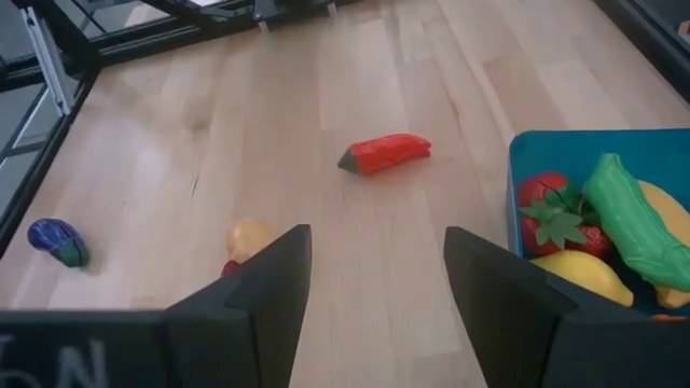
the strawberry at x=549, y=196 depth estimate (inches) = 9.7
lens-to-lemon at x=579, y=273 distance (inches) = 8.5
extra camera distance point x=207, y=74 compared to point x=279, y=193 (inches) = 5.9
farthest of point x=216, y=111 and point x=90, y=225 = point x=216, y=111
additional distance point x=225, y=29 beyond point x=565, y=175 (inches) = 11.2
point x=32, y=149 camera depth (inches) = 19.2
